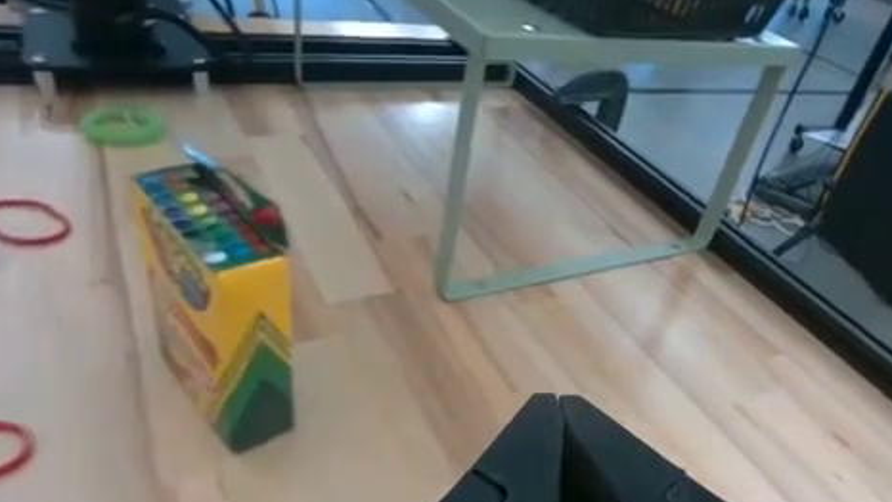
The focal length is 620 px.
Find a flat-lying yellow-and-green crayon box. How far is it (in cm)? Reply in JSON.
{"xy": [213, 240], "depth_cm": 21.3}
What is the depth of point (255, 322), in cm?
22.4
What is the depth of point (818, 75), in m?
4.116
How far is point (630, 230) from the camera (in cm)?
47.9
